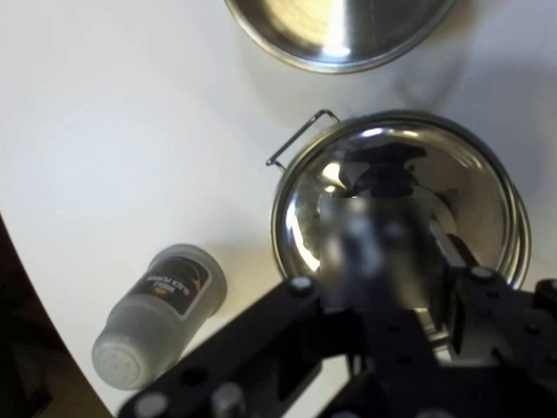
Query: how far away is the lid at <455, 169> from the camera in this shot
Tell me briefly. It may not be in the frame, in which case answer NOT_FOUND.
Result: It's 17.0 cm away.
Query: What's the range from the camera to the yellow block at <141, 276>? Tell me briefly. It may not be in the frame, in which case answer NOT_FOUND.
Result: NOT_FOUND
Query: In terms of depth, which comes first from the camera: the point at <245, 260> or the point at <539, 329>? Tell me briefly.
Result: The point at <539, 329> is in front.
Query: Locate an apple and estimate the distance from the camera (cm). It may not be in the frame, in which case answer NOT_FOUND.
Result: NOT_FOUND
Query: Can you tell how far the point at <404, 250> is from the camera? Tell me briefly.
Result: It's roughly 15.2 cm from the lens.
